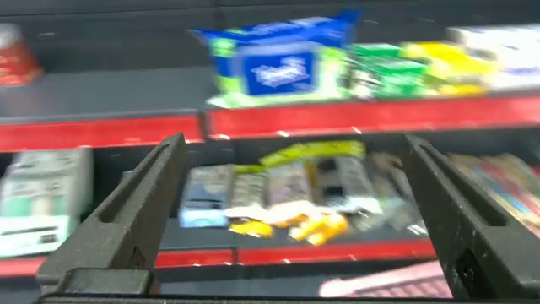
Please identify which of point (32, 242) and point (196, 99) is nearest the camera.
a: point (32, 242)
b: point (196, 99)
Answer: b: point (196, 99)
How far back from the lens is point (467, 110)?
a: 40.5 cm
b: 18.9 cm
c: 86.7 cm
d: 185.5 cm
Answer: a: 40.5 cm
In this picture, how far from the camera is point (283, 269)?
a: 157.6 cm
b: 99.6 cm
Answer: b: 99.6 cm
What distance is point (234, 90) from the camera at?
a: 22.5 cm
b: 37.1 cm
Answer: b: 37.1 cm
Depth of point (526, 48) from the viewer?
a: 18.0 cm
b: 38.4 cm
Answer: b: 38.4 cm
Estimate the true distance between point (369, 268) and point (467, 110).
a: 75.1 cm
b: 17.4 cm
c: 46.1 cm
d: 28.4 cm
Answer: a: 75.1 cm
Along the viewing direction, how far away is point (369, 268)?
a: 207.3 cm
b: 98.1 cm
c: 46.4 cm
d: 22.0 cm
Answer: b: 98.1 cm
